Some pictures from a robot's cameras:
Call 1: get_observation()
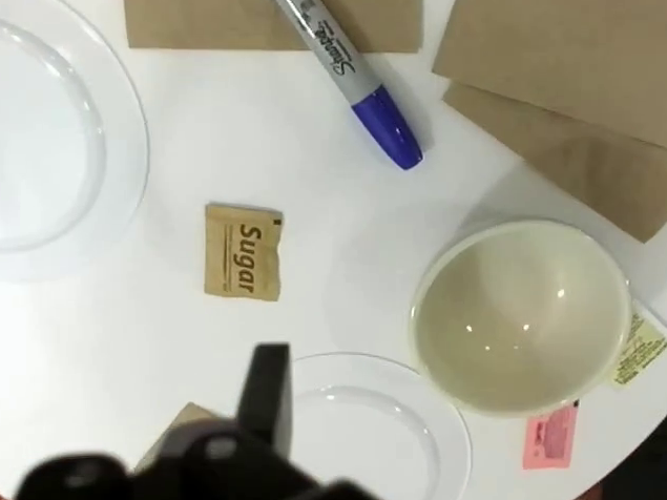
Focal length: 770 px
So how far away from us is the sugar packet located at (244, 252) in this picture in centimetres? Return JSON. {"value_cm": 49.6}
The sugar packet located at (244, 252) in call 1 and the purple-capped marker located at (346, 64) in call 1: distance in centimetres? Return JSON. {"value_cm": 13.7}
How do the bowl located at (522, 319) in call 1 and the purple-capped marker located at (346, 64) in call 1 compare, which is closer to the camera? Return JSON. {"value": "purple-capped marker"}
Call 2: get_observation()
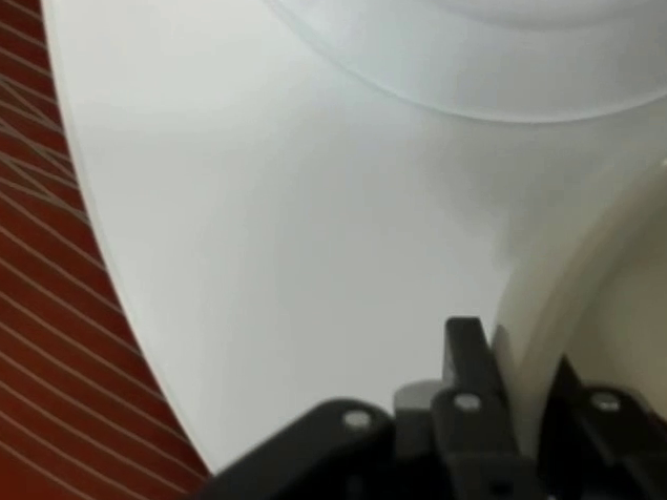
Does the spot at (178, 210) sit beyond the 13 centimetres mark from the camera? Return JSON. {"value": true}
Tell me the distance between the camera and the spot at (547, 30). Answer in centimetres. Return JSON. {"value_cm": 20.4}
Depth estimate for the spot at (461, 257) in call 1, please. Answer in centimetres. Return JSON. {"value_cm": 49.2}
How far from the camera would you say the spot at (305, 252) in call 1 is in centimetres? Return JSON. {"value_cm": 49.8}
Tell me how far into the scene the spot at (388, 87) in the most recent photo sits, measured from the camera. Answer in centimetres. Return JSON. {"value_cm": 20.8}
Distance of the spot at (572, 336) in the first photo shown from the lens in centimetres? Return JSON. {"value_cm": 49.7}
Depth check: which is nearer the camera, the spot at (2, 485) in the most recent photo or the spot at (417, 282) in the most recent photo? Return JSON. {"value": "spot at (417, 282) in the most recent photo"}
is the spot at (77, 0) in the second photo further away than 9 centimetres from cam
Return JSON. {"value": true}
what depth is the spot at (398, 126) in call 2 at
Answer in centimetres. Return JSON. {"value_cm": 21.2}
